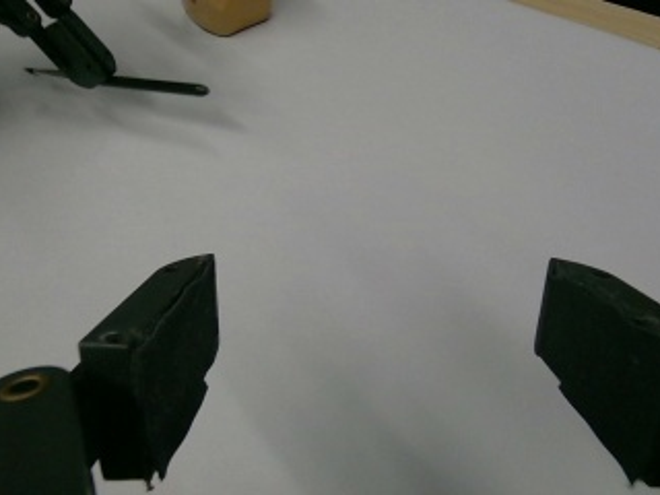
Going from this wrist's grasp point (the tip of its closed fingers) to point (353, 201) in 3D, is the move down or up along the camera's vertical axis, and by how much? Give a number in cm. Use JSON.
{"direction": "up", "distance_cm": 3.3}

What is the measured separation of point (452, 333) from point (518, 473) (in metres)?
0.056

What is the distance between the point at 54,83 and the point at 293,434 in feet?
1.085

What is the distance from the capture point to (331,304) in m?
0.203

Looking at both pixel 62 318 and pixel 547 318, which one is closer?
pixel 547 318

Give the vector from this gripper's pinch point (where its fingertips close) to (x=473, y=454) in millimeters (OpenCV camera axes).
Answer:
(42, 66, 47)

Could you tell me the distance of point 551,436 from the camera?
0.526ft

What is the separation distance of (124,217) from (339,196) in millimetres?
119

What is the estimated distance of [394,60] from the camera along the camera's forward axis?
324mm

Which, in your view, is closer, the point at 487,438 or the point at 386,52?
the point at 487,438

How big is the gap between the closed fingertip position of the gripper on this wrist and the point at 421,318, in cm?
9.0

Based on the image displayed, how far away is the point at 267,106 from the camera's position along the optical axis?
30.2cm

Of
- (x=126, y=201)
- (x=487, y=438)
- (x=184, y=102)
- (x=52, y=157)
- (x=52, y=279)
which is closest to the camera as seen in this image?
(x=487, y=438)

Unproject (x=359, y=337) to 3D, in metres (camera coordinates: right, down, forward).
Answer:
(0.013, 0.038, 0.191)

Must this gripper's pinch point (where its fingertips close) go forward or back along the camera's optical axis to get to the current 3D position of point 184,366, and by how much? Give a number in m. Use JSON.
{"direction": "back", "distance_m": 0.032}

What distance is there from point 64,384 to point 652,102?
1.091 feet

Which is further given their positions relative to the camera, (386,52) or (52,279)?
(386,52)

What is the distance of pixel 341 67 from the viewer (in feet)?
1.065

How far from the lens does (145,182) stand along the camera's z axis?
265mm

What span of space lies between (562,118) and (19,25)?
32.4cm

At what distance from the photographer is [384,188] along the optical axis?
9.64 inches

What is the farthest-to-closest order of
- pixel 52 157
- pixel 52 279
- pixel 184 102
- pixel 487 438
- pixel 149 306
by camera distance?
1. pixel 184 102
2. pixel 52 157
3. pixel 52 279
4. pixel 487 438
5. pixel 149 306

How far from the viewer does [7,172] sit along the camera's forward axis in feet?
0.928

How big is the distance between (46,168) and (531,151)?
0.966 ft

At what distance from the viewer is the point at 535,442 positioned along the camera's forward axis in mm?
160

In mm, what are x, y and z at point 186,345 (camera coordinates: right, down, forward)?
(-26, 18, 81)

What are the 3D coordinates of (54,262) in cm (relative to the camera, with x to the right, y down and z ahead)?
(-14.3, 0.8, 23.2)
